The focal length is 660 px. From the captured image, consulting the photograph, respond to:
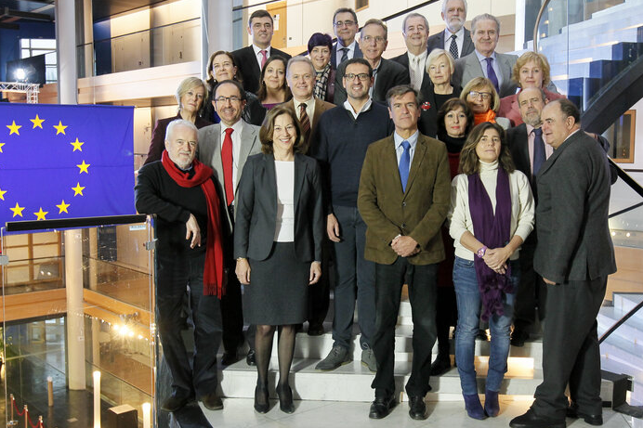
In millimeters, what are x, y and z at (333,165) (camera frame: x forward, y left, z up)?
(3575, -63, 260)

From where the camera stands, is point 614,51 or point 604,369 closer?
point 604,369

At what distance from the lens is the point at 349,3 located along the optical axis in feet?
24.2

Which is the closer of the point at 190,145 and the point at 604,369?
the point at 190,145

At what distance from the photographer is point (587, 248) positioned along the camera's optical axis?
3.11 metres

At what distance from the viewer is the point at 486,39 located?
415 centimetres

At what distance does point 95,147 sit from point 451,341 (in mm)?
6015

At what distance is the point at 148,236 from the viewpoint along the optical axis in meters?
3.33

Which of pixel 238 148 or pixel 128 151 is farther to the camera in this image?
pixel 128 151

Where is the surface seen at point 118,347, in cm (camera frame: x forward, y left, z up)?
(439, 133, -88)

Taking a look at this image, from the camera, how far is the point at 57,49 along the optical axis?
455 inches

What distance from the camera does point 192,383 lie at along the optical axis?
353 cm

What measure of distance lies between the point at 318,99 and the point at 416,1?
152 inches

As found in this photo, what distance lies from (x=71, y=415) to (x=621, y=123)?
26.7ft

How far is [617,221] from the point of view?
4.18 meters

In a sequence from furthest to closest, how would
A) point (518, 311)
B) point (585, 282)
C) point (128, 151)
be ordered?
1. point (128, 151)
2. point (518, 311)
3. point (585, 282)

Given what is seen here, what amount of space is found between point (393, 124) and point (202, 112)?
1.13 m

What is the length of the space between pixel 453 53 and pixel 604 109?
1810mm

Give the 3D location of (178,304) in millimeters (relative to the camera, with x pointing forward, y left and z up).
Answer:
(3413, 728, -460)

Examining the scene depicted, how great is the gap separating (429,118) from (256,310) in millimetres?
1456

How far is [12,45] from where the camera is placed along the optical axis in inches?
468

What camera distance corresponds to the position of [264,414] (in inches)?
135

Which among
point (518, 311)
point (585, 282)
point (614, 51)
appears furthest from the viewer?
point (614, 51)
